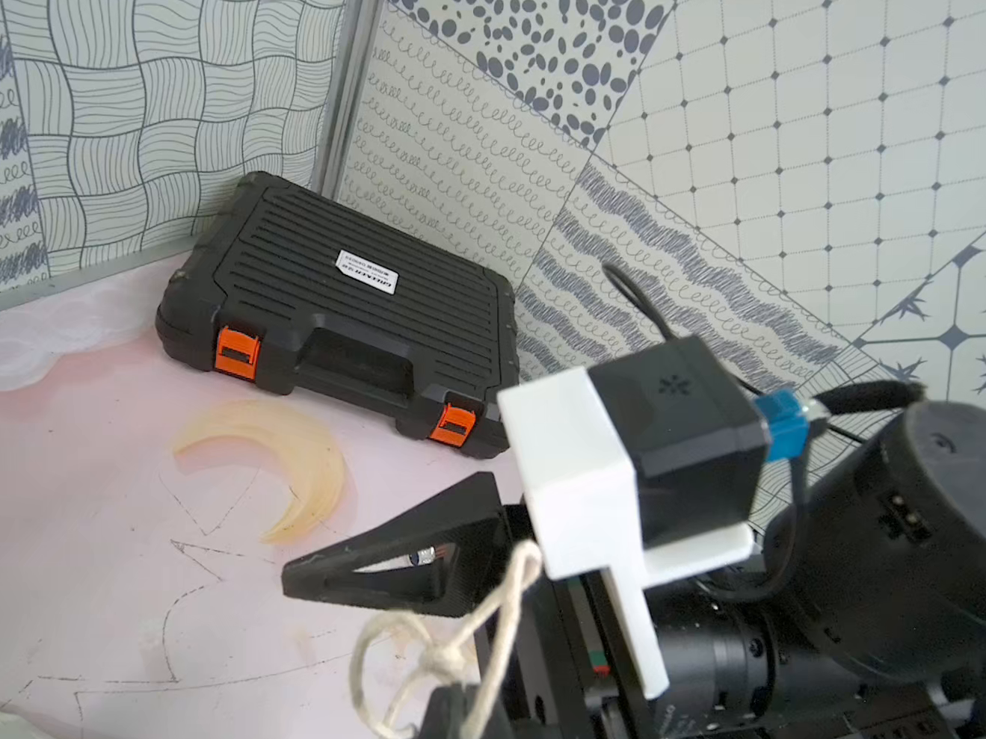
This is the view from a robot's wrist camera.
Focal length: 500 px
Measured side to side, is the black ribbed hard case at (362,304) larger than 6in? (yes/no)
Yes
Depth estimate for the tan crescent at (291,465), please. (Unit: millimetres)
Approximately 487mm
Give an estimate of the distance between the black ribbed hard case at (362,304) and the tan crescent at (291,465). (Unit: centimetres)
Approximately 18.0cm
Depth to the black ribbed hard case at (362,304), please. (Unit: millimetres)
Approximately 548mm
